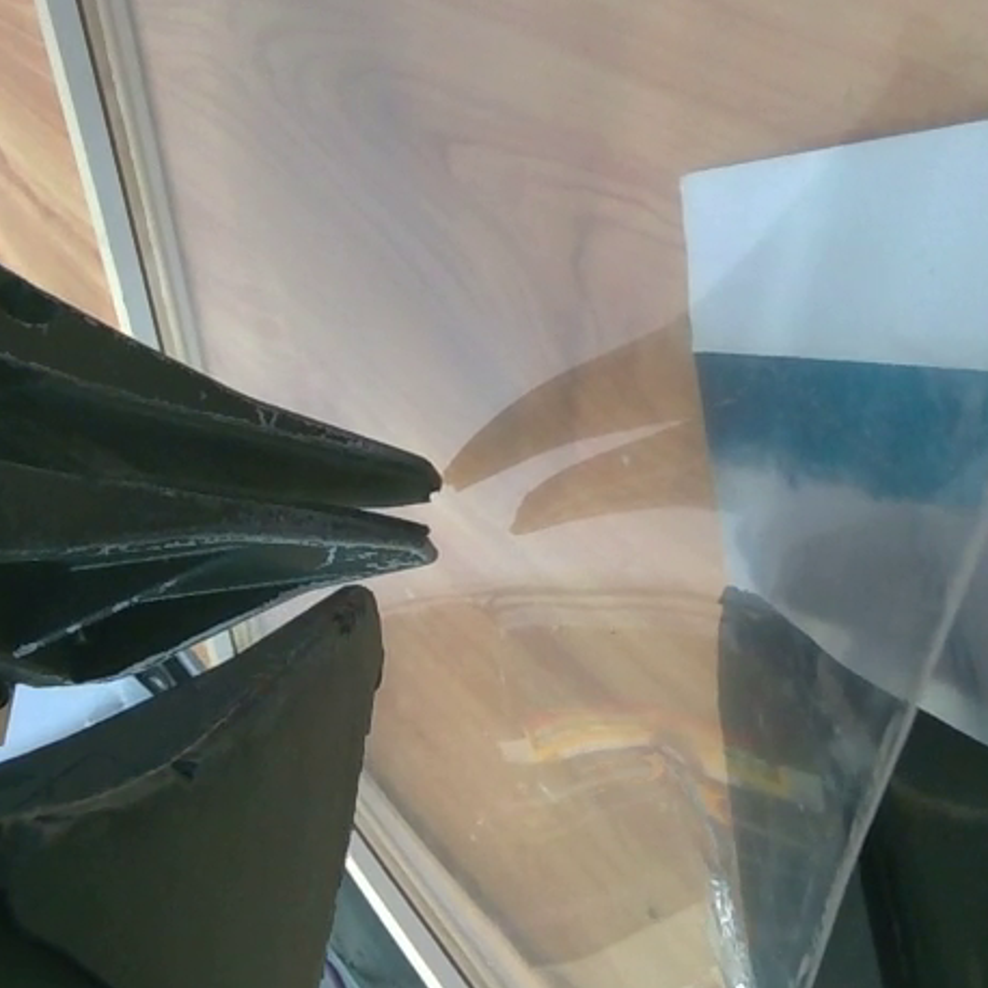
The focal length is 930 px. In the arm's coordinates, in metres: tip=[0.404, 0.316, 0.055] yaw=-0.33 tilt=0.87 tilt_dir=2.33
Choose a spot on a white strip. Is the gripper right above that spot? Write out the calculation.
White strip: at (879, 251)
Going straight down, the gripper lands at: (689, 528)
Error right in the picture ≈ 0.035 m
Error up in the picture ≈ 0.059 m
Picture right, in the arm's axes = (cos(yaw), sin(yaw)) = (cos(-0.33), sin(-0.33)) = (0.946, -0.324)
Picture up, in the arm's axes = (-sin(yaw), cos(yaw)) = (0.324, 0.946)
Move = error right * picture right + error up * picture up = 0.035 * (0.946, -0.324) + 0.059 * (0.324, 0.946) = (0.052, 0.044) m
Target = tip + move = (0.404, 0.316) + (0.052, 0.044) = (0.456, 0.360) m
Distance to move = sqrt(0.052^2 + 0.044^2) = 0.068 m
Lined up (within 0.02 m)? 0.068 >= 0.02, so no
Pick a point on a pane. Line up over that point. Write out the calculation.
Pane: at (499, 272)
Going straight down, the gripper lands at: (689, 528)
Error right in the picture ≈ -0.051 m
Error up in the picture ≈ 0.038 m
Picture right, in the arm's axes = (cos(yaw), sin(yaw)) = (cos(-0.33), sin(-0.33)) = (0.946, -0.324)
Picture up, in the arm's axes = (-sin(yaw), cos(yaw)) = (0.324, 0.946)
Move = error right * picture right + error up * picture up = -0.051 * (0.946, -0.324) + 0.038 * (0.324, 0.946) = (-0.036, 0.052) m
Target = tip + move = (0.404, 0.316) + (-0.036, 0.052) = (0.368, 0.368) m
Distance to move = sqrt((-0.036)^2 + 0.052^2) = 0.063 m
Lined up before moving (within 0.02 m)? 0.063 >= 0.02, so no
